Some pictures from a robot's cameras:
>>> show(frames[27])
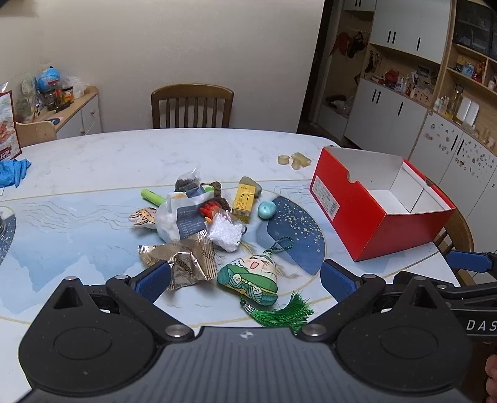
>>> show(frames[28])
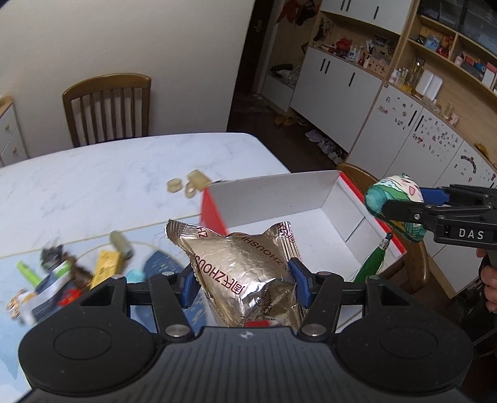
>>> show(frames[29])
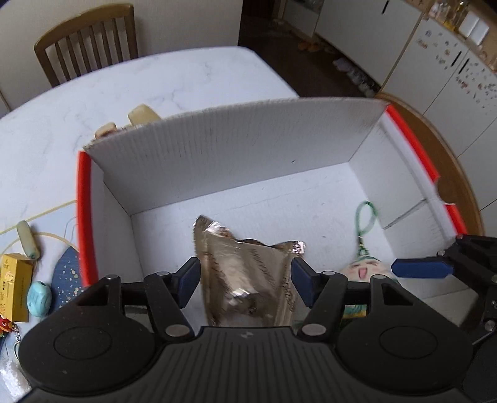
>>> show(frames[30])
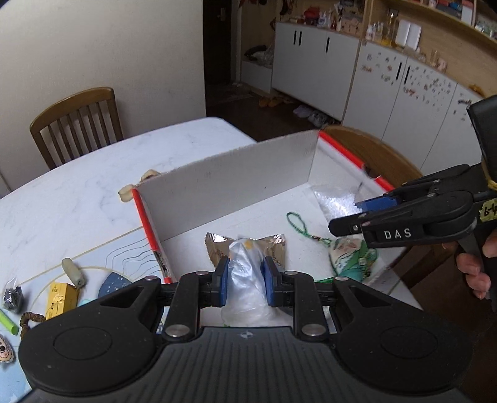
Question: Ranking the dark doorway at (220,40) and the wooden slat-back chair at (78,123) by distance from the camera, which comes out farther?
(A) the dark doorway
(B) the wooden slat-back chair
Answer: (A) the dark doorway

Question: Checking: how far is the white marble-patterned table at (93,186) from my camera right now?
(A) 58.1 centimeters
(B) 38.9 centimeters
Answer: (B) 38.9 centimeters

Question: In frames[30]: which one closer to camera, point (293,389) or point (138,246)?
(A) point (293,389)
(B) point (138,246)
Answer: (A) point (293,389)

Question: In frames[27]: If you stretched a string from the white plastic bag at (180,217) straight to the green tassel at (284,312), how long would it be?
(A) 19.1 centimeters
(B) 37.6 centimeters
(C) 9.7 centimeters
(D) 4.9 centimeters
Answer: (A) 19.1 centimeters

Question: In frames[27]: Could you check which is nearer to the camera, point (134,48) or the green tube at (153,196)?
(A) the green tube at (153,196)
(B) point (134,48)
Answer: (A) the green tube at (153,196)

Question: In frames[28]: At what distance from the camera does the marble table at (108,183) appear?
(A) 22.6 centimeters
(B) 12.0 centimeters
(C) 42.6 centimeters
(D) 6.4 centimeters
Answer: (C) 42.6 centimeters

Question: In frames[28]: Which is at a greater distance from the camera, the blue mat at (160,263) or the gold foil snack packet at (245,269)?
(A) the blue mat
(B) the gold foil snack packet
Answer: (A) the blue mat

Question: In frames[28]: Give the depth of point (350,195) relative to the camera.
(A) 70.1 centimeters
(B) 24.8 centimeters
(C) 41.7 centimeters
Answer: (C) 41.7 centimeters

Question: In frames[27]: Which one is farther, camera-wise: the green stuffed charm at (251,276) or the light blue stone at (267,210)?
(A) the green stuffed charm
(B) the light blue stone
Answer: (B) the light blue stone

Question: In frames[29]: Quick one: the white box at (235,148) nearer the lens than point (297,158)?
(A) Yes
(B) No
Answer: (A) Yes

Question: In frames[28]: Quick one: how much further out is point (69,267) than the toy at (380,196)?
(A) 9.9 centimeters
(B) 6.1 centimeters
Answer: (B) 6.1 centimeters

